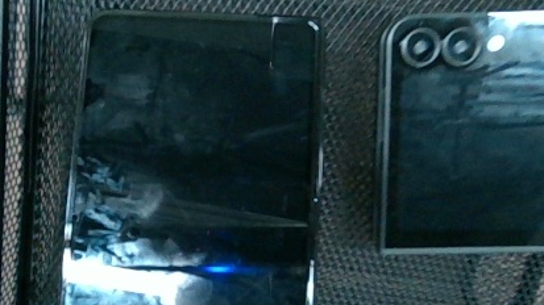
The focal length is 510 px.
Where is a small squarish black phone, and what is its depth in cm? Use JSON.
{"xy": [488, 133], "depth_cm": 17.0}
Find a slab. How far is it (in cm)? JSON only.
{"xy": [187, 251], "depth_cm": 13.8}
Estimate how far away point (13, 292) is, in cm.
19.6
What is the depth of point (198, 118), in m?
0.14
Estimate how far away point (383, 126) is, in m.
0.17
